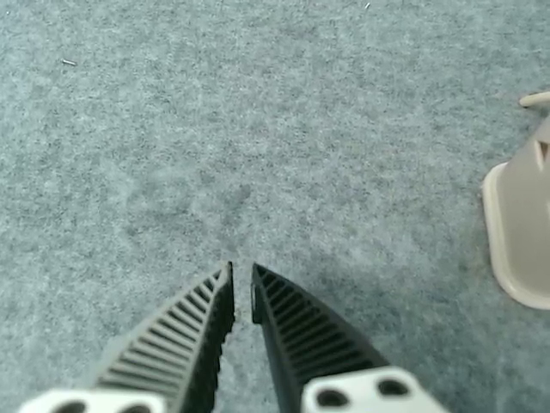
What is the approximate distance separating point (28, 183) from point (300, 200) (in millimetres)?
124

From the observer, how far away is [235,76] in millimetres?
204

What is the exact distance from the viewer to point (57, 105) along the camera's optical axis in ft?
0.65

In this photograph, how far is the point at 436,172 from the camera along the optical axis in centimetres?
17.6

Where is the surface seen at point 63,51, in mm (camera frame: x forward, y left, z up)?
(213, 110, 82)

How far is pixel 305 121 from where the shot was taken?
190 mm

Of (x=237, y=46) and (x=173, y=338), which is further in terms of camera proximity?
(x=237, y=46)

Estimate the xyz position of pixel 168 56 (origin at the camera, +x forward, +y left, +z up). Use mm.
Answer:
(211, 53, 78)

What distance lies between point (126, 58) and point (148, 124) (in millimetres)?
46

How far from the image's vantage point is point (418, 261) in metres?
0.16

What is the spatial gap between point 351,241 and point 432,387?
60 mm

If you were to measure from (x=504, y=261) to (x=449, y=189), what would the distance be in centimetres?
3.7

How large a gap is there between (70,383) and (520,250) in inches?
6.90

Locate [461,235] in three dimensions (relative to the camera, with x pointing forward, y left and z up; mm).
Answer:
(164, -81, -14)

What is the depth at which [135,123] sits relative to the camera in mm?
193

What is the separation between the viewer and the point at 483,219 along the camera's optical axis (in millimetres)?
166

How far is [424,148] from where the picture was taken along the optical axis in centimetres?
18.2

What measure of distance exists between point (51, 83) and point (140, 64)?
0.150 feet

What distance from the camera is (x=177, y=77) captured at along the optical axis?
205 millimetres

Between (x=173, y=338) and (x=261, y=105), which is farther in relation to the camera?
(x=261, y=105)

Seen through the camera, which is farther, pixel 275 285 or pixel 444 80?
pixel 444 80
